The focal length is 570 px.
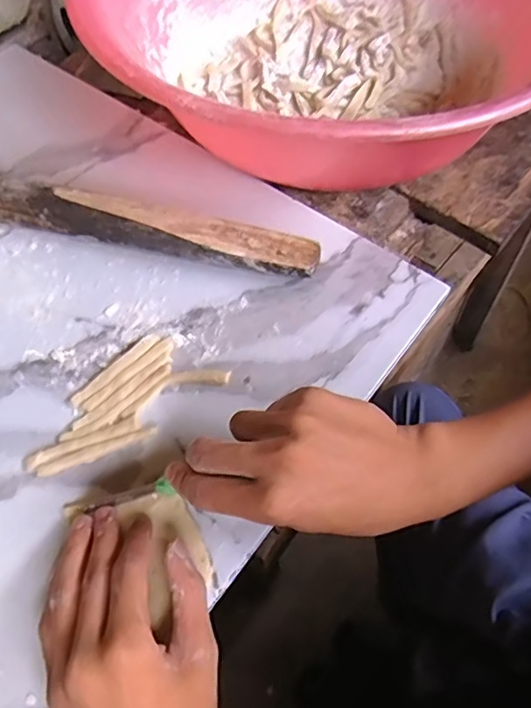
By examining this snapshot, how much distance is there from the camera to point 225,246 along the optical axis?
42.7 cm

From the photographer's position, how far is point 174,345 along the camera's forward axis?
1.362 feet

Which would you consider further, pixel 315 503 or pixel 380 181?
pixel 380 181

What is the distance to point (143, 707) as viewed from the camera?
0.269 m

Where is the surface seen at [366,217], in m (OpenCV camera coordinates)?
(0.090, -0.117, 0.490)

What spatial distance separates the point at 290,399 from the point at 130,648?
14.7 cm

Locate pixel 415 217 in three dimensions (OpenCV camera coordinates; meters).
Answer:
(0.136, -0.121, 0.504)

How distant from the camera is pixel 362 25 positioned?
60.1 centimetres

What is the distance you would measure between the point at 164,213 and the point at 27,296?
12.0 cm

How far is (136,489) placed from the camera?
14.24 inches

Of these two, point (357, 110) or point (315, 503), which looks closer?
point (315, 503)

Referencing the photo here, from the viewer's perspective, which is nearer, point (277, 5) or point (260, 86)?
point (260, 86)

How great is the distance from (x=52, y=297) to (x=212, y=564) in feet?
0.775

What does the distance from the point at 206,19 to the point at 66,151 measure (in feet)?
0.700

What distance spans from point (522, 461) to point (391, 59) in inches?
17.35

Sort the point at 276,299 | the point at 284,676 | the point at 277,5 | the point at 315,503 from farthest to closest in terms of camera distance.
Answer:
the point at 284,676 > the point at 277,5 > the point at 276,299 > the point at 315,503

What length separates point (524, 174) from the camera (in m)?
0.501

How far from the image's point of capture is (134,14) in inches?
20.65

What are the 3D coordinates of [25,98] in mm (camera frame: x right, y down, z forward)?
(-218, -235, 564)

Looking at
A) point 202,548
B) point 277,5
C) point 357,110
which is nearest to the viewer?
point 202,548

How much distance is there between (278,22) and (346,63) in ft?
0.362

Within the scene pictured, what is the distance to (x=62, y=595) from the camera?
0.305m

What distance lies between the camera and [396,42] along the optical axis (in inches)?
22.99
